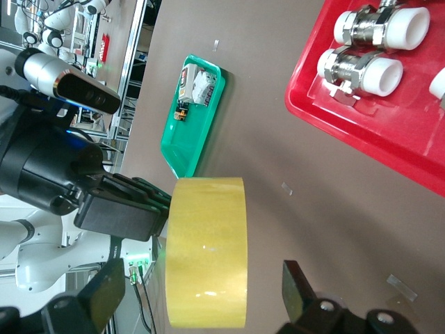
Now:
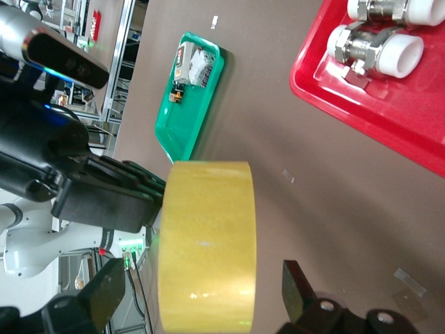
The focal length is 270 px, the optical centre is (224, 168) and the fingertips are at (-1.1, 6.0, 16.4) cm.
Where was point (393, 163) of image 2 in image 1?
[381, 174]
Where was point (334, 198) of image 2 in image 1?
[329, 209]
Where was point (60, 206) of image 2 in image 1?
[82, 217]
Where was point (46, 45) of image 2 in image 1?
[72, 82]
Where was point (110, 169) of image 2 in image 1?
[123, 185]
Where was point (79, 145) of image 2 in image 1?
[95, 164]
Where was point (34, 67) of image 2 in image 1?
[59, 100]
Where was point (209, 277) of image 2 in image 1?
[208, 276]
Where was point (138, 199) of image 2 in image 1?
[147, 211]
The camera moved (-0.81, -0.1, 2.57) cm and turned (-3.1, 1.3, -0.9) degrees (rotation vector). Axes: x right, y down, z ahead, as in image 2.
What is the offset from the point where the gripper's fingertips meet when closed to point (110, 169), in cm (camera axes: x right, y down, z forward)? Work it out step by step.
Match in image 1: (123, 185)
Lens distortion: small
With the camera's turn undone = (123, 185) rotated by (3.1, -1.3, 0.9) degrees = (116, 169)
Parallax in x = 116 - 110 = 6 px, too small to triangulate
Estimated depth ≈ 17.8 cm
Right of the camera = (x - centre x) · depth / focal length = (110 - 224) · 17.8 / 270 = -7.5 cm
Down from the camera = (y - centre y) · depth / focal length = (169 - 168) · 17.8 / 270 = 0.1 cm
Offset = (right, down, depth) - fingertips = (-7.5, 0.1, 17.8) - (-1.1, 6.0, 16.4) = (-6.4, -5.9, 1.4) cm
Is that point where the fingertips would close? no
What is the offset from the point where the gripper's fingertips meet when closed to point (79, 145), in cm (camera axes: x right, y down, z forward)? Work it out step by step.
Match in image 1: (95, 164)
Lens distortion: small
With the camera's turn undone = (95, 164) rotated by (3.1, -1.3, 0.9) degrees = (87, 147)
Parallax in x = 87 - 79 = 8 px, too small to triangulate
Estimated depth ≈ 20.0 cm
Right of the camera = (x - centre x) · depth / focal length = (79 - 224) · 20.0 / 270 = -10.7 cm
Down from the camera = (y - centre y) · depth / focal length = (145 - 168) · 20.0 / 270 = -1.7 cm
Offset = (right, down, depth) - fingertips = (-10.7, -1.7, 20.0) - (-1.1, 6.0, 16.4) = (-9.6, -7.7, 3.6) cm
Is that point where the fingertips would close? no
